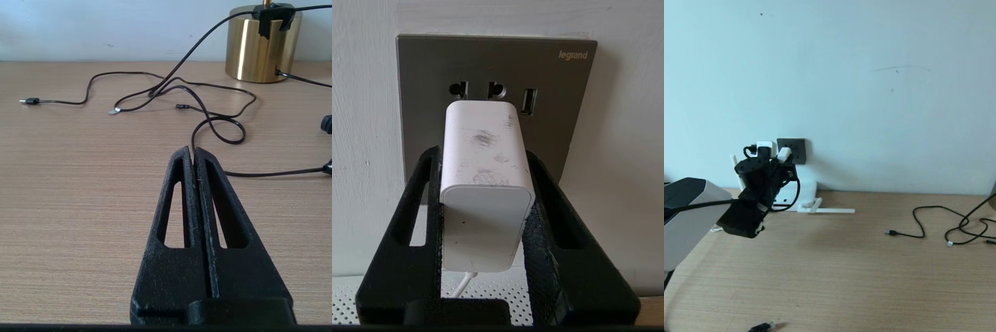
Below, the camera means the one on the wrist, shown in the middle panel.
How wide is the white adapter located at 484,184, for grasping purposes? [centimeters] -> 3.0 cm
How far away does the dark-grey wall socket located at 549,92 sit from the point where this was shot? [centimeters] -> 14.0 cm
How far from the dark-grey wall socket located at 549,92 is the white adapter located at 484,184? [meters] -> 0.072 m
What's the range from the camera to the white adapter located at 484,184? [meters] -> 0.093 m
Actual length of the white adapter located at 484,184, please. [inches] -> 2.8 in
